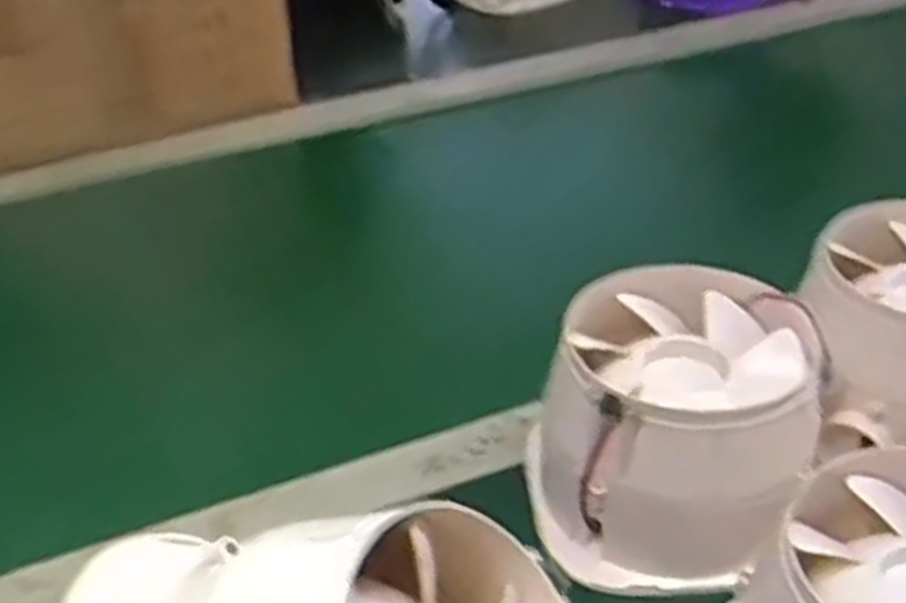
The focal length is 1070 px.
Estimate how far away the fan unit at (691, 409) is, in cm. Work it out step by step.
Edges: (673, 264), (673, 595)
Actual size ≈ 15.7 cm
Apparent size = 595 - 264 = 331 px
Depth = focal length * actual size / apparent size = 1070 * 15.7 / 331 = 50.8 cm
